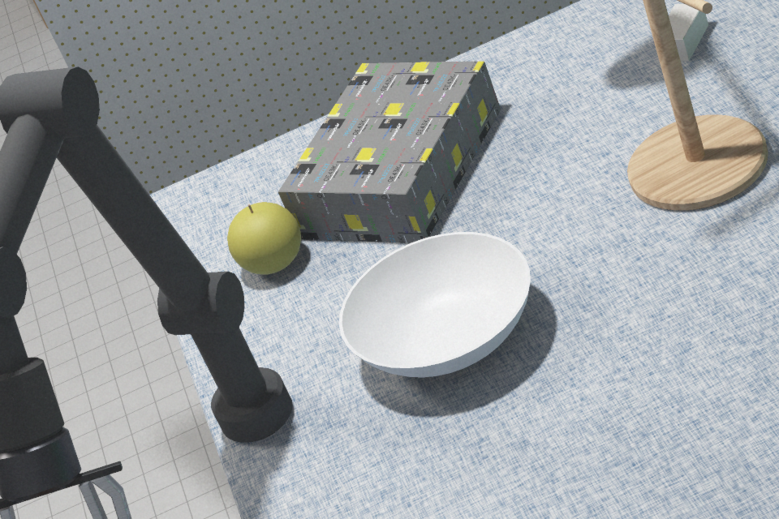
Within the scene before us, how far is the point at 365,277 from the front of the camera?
5.955 ft

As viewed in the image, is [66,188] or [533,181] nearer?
[533,181]

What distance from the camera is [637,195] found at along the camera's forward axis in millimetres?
1853

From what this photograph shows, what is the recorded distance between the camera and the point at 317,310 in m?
1.880

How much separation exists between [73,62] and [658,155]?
798mm

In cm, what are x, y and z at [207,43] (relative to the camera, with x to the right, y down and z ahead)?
(-22.6, -26.9, 235.3)

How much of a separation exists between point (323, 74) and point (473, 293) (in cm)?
68.8

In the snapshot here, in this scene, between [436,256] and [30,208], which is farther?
[436,256]

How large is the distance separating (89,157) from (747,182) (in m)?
0.654

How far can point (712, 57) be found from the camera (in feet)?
6.563

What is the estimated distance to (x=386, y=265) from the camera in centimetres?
182.6

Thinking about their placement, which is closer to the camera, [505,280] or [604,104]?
[505,280]

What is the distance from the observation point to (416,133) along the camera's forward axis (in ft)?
6.380

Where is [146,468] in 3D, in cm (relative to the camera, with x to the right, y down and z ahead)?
(-41.7, 35.8, 324.6)

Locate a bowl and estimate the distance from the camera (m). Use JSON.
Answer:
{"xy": [436, 304], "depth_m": 1.822}

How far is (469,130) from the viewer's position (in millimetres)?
1985

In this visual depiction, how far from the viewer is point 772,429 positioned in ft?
5.147

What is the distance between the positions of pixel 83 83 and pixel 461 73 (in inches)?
24.05
